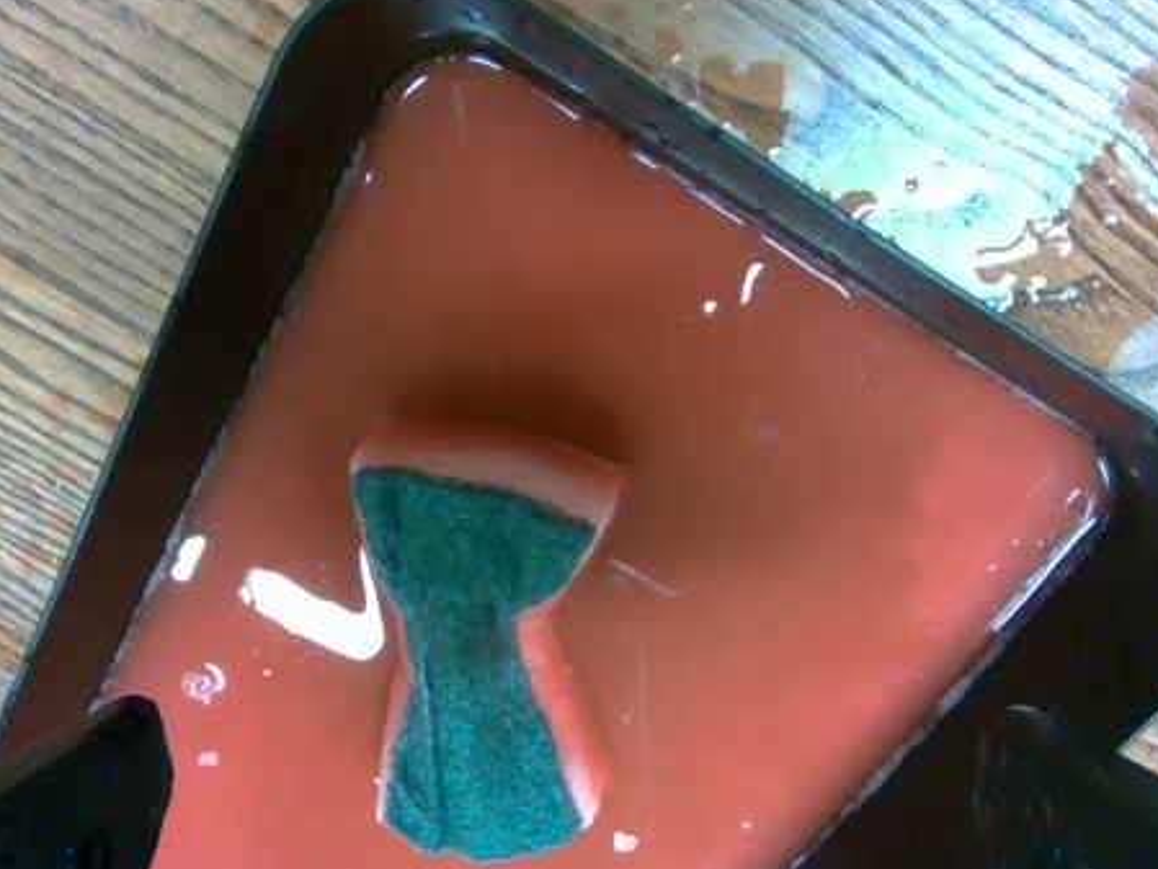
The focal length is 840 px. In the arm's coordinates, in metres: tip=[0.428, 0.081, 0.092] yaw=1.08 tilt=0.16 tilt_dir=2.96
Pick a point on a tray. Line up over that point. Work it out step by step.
Tray: pixel (1154, 602)
Spot straight below the gripper: (589, 517)
Gap right in the picture: about 0.122 m
Gap up in the picture: about -0.023 m
Picture right, in the arm's axes = (cos(yaw), sin(yaw)) = (cos(1.08), sin(1.08)) = (0.471, 0.882)
Picture up, in the arm's axes = (-sin(yaw), cos(yaw)) = (-0.882, 0.471)
Move = gap right * picture right + gap up * picture up = 0.122 * (0.471, 0.882) + (-0.023) * (-0.882, 0.471) = (0.078, 0.097) m
Goal = tip + move = (0.428, 0.081) + (0.078, 0.097) = (0.506, 0.178) m
Length of the move = sqrt(0.078^2 + 0.097^2) = 0.124 m
Lined up to begin with (within 0.02 m)? 0.124 >= 0.02, so no
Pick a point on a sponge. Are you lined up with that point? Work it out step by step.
Sponge: pixel (483, 501)
Spot straight below the gripper: (589, 517)
Gap right in the picture: about -0.020 m
Gap up in the picture: about 0.003 m
Picture right, in the arm's axes = (cos(yaw), sin(yaw)) = (cos(1.08), sin(1.08)) = (0.471, 0.882)
Picture up, in the arm's axes = (-sin(yaw), cos(yaw)) = (-0.882, 0.471)
Move = gap right * picture right + gap up * picture up = -0.020 * (0.471, 0.882) + 0.003 * (-0.882, 0.471) = (-0.012, -0.016) m
Goal = tip + move = (0.428, 0.081) + (-0.012, -0.016) = (0.416, 0.065) m
Length of the move = sqrt((-0.012)^2 + (-0.016)^2) = 0.02000 m
Lined up (within 0.02 m)? 0.02000 >= 0.02, so no
